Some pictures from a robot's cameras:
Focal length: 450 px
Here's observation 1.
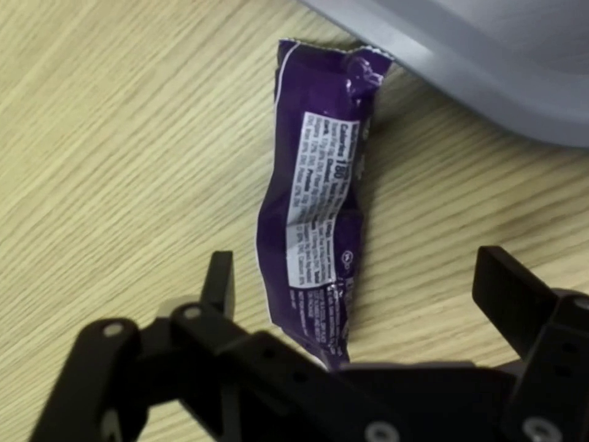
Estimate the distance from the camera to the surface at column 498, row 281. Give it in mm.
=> roughly 146mm
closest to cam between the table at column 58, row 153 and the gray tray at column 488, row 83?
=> the gray tray
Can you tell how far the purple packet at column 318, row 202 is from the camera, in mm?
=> roughly 165mm
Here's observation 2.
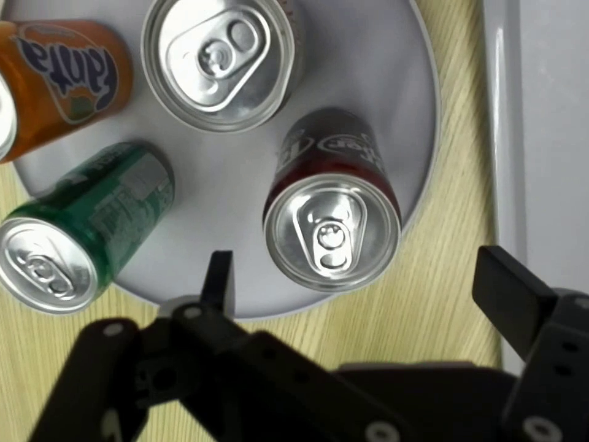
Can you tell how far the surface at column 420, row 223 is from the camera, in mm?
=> roughly 289mm
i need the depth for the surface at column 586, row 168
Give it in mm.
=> roughly 261mm
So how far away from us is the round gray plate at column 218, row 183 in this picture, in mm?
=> roughly 286mm
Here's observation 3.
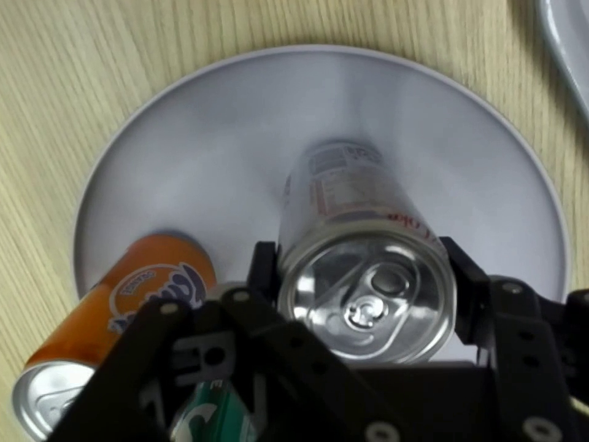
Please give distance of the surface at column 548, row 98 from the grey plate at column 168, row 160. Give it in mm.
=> roughly 184mm
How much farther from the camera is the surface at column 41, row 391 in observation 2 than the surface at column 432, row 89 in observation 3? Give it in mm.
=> 197mm
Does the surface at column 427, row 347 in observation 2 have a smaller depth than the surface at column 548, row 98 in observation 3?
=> no
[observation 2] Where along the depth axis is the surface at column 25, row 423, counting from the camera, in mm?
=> roughly 420mm
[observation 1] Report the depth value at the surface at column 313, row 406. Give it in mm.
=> roughly 76mm
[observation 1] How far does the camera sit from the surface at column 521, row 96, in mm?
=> roughly 145mm
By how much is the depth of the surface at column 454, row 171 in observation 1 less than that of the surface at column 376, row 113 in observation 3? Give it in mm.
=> 37mm
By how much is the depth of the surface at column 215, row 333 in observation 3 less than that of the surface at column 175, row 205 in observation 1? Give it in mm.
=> 106mm
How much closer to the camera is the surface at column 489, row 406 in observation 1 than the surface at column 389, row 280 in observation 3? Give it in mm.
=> 54mm
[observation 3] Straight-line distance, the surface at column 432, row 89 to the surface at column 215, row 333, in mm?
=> roughly 149mm
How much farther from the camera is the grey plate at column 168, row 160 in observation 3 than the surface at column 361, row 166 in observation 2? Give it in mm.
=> 51mm
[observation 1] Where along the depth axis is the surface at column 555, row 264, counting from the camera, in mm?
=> roughly 184mm
